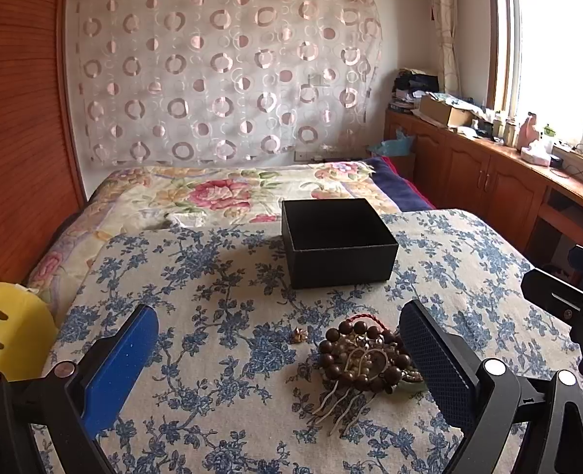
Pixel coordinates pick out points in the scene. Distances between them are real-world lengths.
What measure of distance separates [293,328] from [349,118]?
84.15 inches

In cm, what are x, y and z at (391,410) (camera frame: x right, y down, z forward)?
(8.8, 15.2, 22.1)

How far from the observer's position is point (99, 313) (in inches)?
11.65

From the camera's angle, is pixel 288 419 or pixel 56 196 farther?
pixel 56 196

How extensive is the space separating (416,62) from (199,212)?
2.124 meters

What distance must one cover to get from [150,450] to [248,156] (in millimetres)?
2157

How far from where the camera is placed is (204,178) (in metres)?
1.374

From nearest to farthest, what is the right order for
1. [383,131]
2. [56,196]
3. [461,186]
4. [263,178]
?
[56,196], [263,178], [461,186], [383,131]

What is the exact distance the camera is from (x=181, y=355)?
266 millimetres

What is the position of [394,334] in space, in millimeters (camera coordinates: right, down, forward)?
(98, 93, 265)

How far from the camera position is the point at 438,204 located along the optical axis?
1.771 m

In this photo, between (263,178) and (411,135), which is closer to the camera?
(263,178)

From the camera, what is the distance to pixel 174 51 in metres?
1.646

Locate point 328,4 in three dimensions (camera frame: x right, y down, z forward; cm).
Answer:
(28.5, -165.4, 166.5)

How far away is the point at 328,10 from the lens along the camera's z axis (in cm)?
169.2

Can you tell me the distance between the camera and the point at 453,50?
5.468ft

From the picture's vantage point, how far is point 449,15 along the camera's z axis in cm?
152.2

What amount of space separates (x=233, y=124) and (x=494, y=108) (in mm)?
1871

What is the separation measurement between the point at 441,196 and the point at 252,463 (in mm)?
1893

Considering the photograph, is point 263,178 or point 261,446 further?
point 263,178

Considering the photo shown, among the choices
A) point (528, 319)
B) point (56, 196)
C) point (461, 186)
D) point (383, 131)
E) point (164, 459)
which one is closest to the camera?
point (164, 459)

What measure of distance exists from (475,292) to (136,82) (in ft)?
7.237

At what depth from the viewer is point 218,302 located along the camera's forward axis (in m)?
0.332
